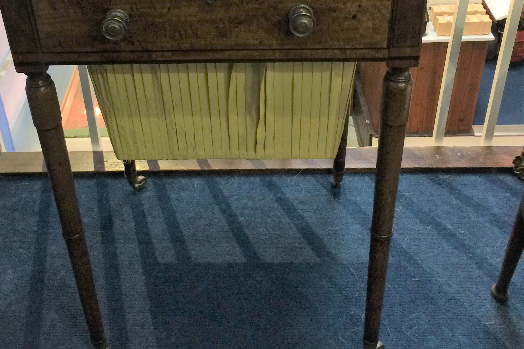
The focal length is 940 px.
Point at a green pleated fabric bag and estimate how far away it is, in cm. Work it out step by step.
Pixel: (225, 110)
Edges: (100, 108), (349, 108)
Apparent span = 349 - 100 = 249 px
Physical span ≈ 37.3 cm
Distance = focal length × physical span / apparent span = 940 × 37.3 / 249 = 140.8 cm
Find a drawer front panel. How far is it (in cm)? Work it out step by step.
Pixel: (213, 14)
Edges: (35, 18), (388, 14)
Apparent span = √((388 - 35)² + (18 - 14)²) = 353 px
Physical span ≈ 43.0 cm
Distance = focal length × physical span / apparent span = 940 × 43.0 / 353 = 114.5 cm
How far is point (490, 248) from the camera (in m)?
1.616
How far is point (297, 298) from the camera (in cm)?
155.0
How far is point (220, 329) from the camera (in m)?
1.505
